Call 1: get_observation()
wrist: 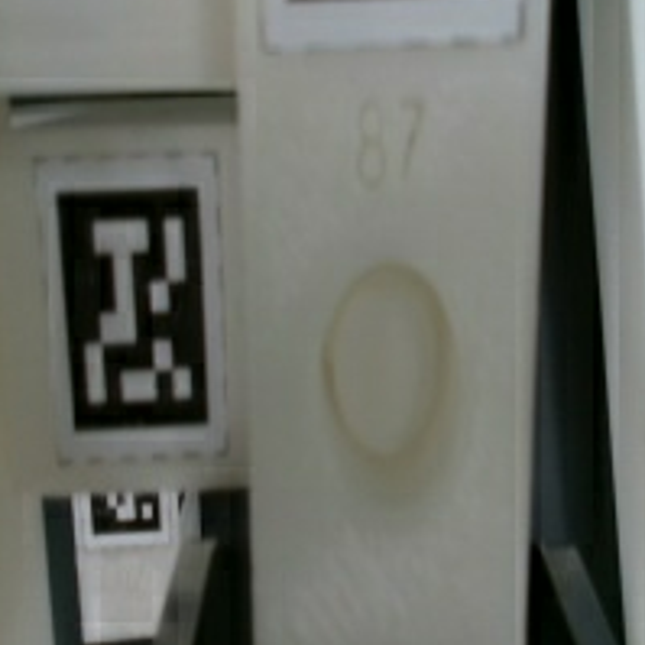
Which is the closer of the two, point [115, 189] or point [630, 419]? point [115, 189]
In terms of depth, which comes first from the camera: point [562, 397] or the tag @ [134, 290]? the tag @ [134, 290]
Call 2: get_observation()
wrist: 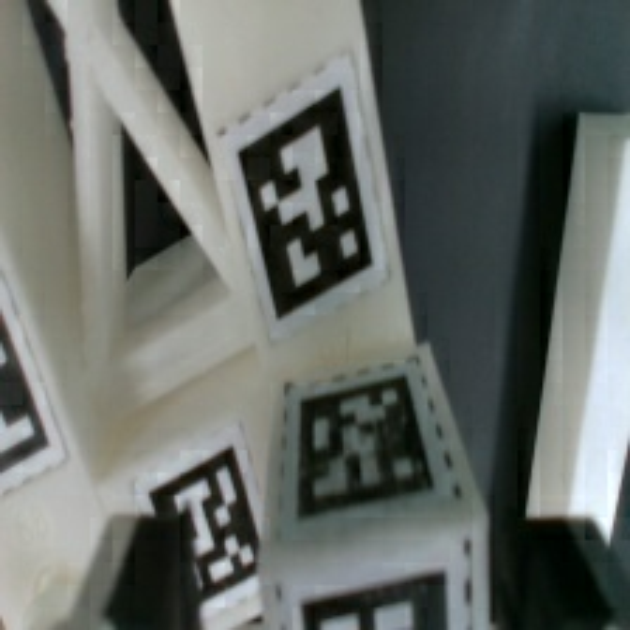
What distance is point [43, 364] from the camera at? 9.1cm
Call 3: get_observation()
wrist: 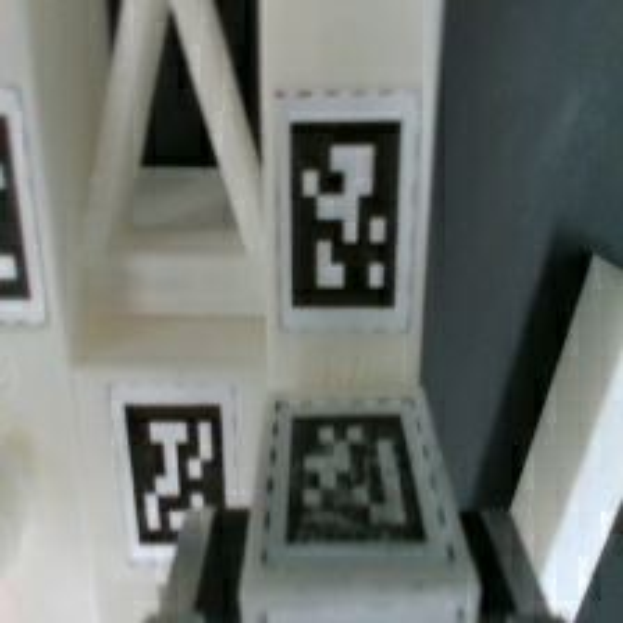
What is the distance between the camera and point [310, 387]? 9.2cm
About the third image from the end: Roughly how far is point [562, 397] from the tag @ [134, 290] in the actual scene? 15.4cm
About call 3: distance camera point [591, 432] 16.5cm
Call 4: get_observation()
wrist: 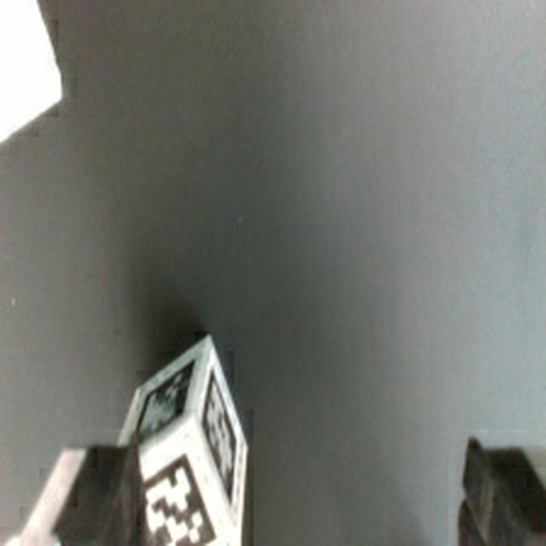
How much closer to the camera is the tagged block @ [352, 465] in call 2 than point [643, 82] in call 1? 6.4cm
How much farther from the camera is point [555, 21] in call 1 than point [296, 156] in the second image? 7.9cm
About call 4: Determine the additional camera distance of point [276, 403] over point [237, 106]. 2.2cm
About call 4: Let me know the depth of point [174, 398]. 12.4cm
